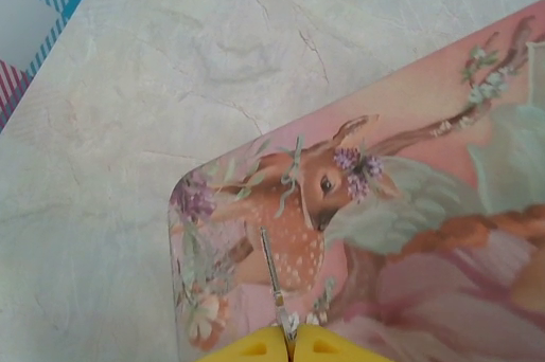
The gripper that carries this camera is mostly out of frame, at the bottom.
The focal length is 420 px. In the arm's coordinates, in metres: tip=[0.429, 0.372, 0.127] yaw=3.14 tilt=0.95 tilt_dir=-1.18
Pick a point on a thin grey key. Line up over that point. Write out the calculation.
Thin grey key: pixel (273, 276)
Spot straight below the gripper: (334, 352)
Gap right in the picture ≈ -0.016 m
Gap up in the picture ≈ 0.022 m
Picture right, in the arm's axes = (cos(yaw), sin(yaw)) = (cos(3.14), sin(3.14)) = (-1.000, 0.002)
Picture up, in the arm's axes = (-sin(yaw), cos(yaw)) = (-0.002, -1.000)
Move = gap right × picture right + gap up × picture up = -0.016 × (-1.000, 0.002) + 0.022 × (-0.002, -1.000) = (0.016, -0.022) m
New position = tip + move = (0.429, 0.372) + (0.016, -0.022) = (0.445, 0.350) m
Length of the move = √(0.016² + (-0.022)²) = 0.027 m
Already lined up (within 0.02 m)? 0.027 ≥ 0.02, so no
